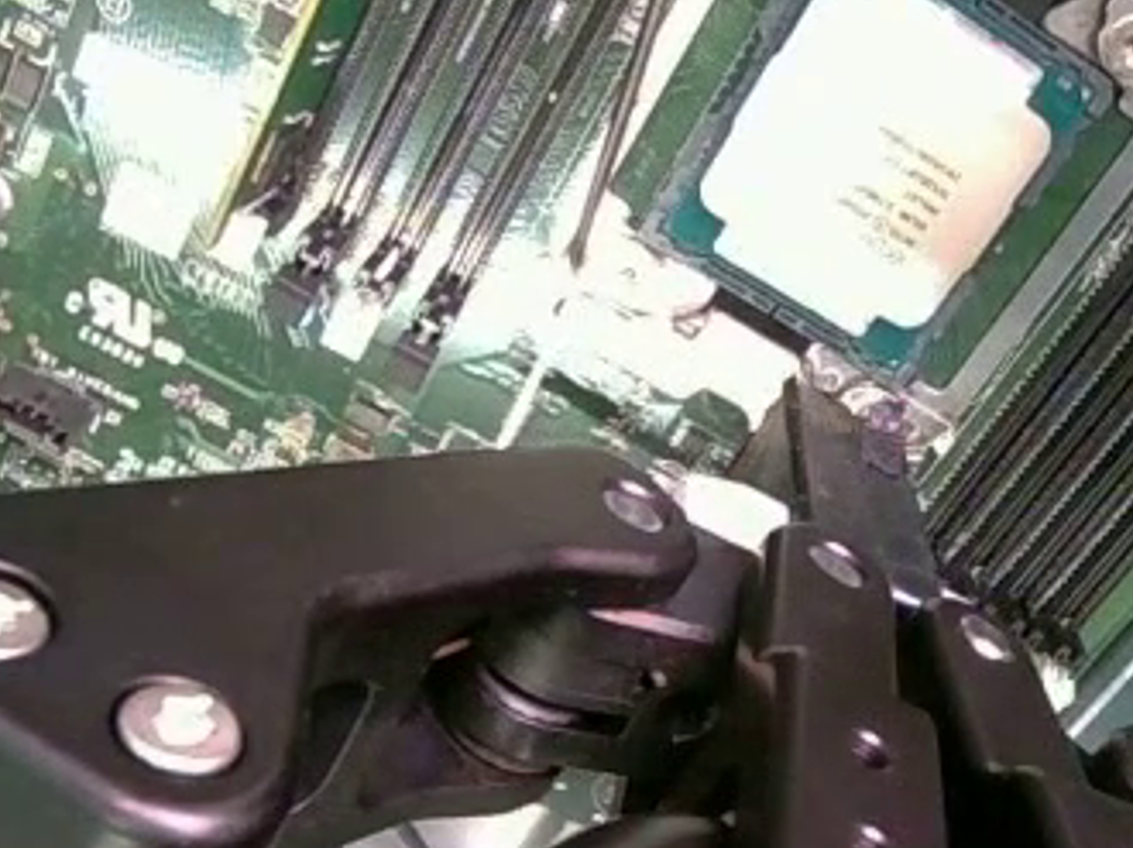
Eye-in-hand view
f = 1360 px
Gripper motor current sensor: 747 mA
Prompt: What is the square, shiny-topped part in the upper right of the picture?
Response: A computer processor (CPU)

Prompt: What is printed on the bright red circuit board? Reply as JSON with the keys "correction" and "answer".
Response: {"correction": "The circuit board is green, not red.", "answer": "Small white markings, including a logo that looks like a UL-style mark on the left."}

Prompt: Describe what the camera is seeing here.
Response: A black gripper with silver screws reaches in over a computer motherboard. A processor with a shiny metal lid sits at the upper right, and rows of long dark memory slots run diagonally across the board. Strong light washes out parts of the board.

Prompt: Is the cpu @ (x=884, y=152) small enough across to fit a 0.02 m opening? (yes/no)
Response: No

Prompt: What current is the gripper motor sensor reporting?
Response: The gripper motor current sensor reports 747 mA.

